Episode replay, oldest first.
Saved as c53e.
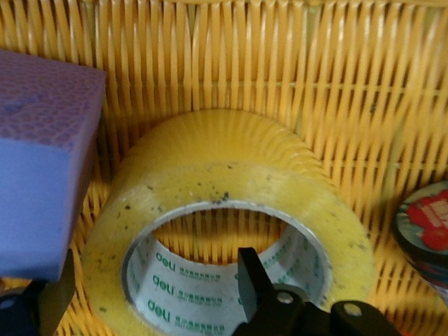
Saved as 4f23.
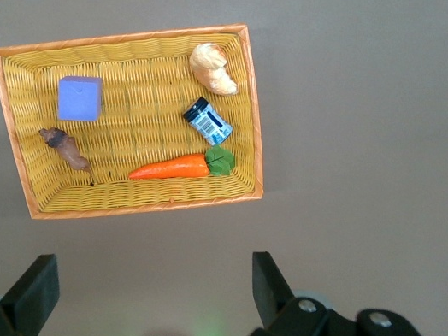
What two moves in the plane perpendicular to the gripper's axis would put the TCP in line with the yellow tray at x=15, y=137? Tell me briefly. 24 cm to the left and 2 cm up, roughly.
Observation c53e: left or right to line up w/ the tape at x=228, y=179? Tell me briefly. Easy: right.
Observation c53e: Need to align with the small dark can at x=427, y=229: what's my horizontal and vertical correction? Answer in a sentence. Translate 12 cm to the right and 2 cm up.
